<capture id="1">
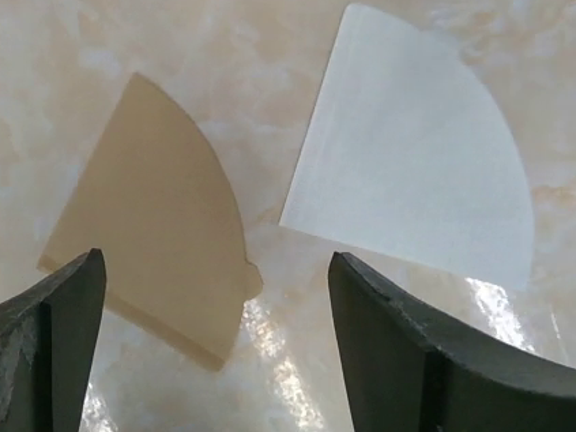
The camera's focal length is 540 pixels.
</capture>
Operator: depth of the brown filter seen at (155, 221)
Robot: 27.5 centimetres
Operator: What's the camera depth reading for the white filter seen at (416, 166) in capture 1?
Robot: 26.4 centimetres
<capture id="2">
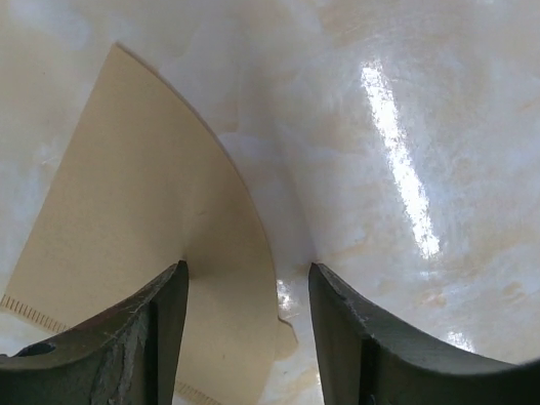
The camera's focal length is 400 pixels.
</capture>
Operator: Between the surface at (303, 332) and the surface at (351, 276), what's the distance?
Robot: 3.1 centimetres
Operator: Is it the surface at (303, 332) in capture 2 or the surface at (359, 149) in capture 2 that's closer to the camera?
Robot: the surface at (359, 149) in capture 2
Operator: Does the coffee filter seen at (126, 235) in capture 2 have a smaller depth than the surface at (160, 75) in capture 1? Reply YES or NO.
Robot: YES
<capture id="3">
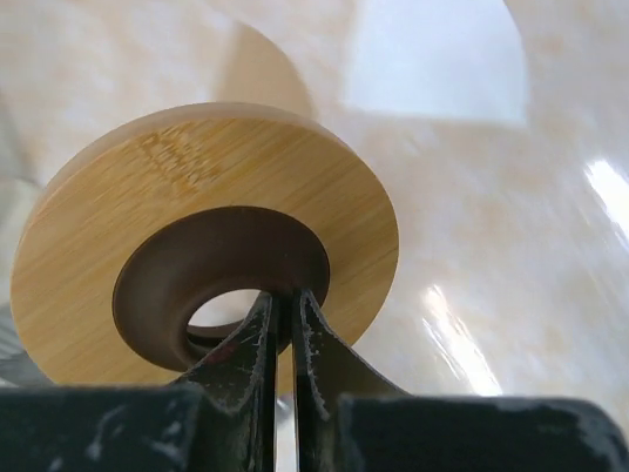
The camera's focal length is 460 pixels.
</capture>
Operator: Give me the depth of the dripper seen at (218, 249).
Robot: 12.8 centimetres
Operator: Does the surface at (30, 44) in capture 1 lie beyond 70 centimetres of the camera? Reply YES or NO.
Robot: NO
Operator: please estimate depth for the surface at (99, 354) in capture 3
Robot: 13.5 centimetres
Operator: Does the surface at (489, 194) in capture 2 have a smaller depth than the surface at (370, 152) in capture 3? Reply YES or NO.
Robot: YES
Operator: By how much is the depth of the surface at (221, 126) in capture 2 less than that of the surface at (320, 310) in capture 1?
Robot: 13.6 centimetres
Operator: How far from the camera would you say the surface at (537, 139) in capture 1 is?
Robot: 26.0 centimetres
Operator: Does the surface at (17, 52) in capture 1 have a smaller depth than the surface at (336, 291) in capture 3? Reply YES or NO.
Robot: NO
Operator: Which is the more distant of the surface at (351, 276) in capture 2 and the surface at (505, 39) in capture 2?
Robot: the surface at (351, 276) in capture 2
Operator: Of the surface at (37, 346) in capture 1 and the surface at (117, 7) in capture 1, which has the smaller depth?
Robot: the surface at (37, 346) in capture 1
